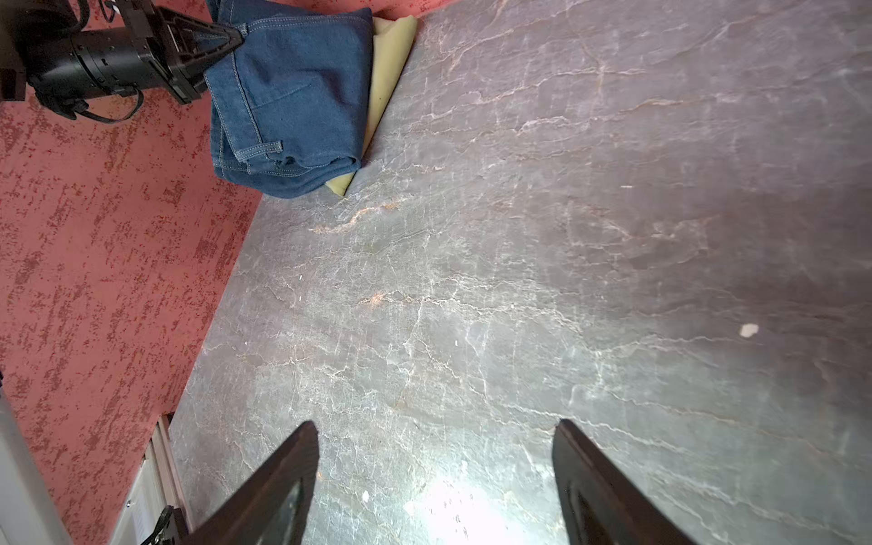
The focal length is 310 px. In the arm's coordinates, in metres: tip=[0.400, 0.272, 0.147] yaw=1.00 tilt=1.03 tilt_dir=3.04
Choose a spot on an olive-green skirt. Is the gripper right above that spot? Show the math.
Olive-green skirt: at (390, 70)
Going straight down, the gripper lands at: (557, 425)
Gap right in the picture ≈ -0.144 m
Gap up in the picture ≈ 0.379 m
Picture right, in the arm's axes = (cos(yaw), sin(yaw)) = (cos(1.00), sin(1.00)) = (0.540, 0.841)
Picture up, in the arm's axes = (-sin(yaw), cos(yaw)) = (-0.841, 0.540)
Move = gap right × picture right + gap up × picture up = -0.144 × (0.540, 0.841) + 0.379 × (-0.841, 0.540) = (-0.396, 0.084) m
Goal = tip + move = (0.400, 0.272) + (-0.396, 0.084) = (0.004, 0.356) m
Length of the move = √((-0.396)² + 0.084²) = 0.405 m
Lined up (within 0.02 m)? 0.405 ≥ 0.02, so no
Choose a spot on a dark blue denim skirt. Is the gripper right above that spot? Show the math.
Dark blue denim skirt: at (292, 93)
Going straight down, the gripper lands at: (557, 425)
Gap right in the picture ≈ -0.248 m
Gap up in the picture ≈ 0.349 m
Picture right, in the arm's axes = (cos(yaw), sin(yaw)) = (cos(1.00), sin(1.00)) = (0.540, 0.841)
Picture up, in the arm's axes = (-sin(yaw), cos(yaw)) = (-0.841, 0.540)
Move = gap right × picture right + gap up × picture up = -0.248 × (0.540, 0.841) + 0.349 × (-0.841, 0.540) = (-0.427, -0.020) m
Goal = tip + move = (0.400, 0.272) + (-0.427, -0.020) = (-0.027, 0.252) m
Length of the move = √((-0.427)² + (-0.020)²) = 0.427 m
Lined up (within 0.02 m)? 0.427 ≥ 0.02, so no
